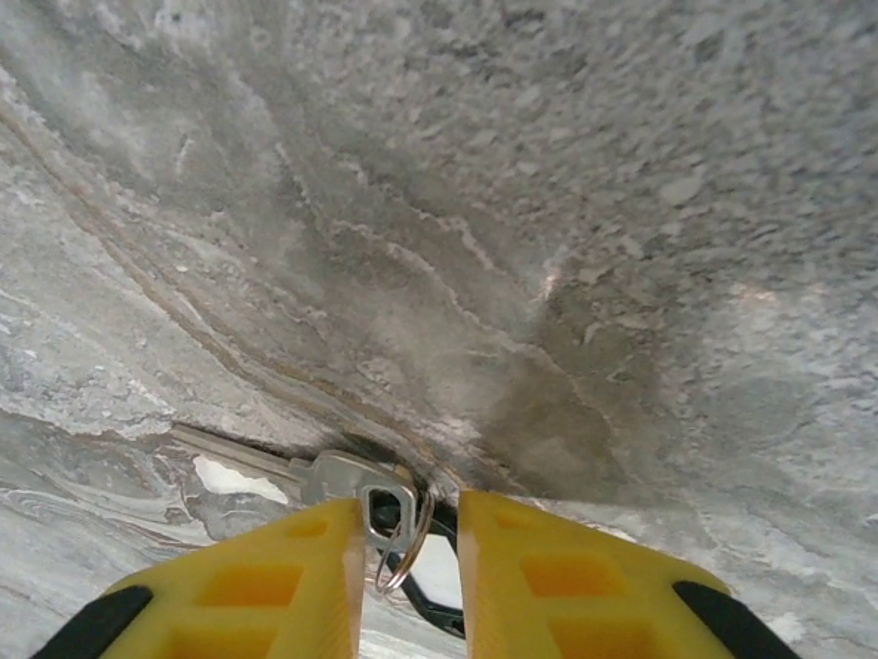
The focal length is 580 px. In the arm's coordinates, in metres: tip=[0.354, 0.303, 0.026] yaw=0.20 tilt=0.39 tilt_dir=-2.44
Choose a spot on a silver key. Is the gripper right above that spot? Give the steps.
Silver key: pixel (331, 469)
Going straight down, the gripper lands at: (428, 479)
Error right in the image ≈ -0.018 m
Error up in the image ≈ -0.002 m
Image right, in the arm's axes = (cos(yaw), sin(yaw)) = (cos(0.20), sin(0.20)) = (0.980, 0.199)
Image up, in the arm's axes = (-sin(yaw), cos(yaw)) = (-0.199, 0.980)
Move = error right × image right + error up × image up = -0.018 × (0.980, 0.199) + (-0.002) × (-0.199, 0.980) = (-0.017, -0.006) m
Goal = tip + move = (0.354, 0.303) + (-0.017, -0.006) = (0.337, 0.297) m
Distance to move = √((-0.017)² + (-0.006)²) = 0.018 m
Lined up (within 0.02 m)? 0.018 < 0.02, so yes
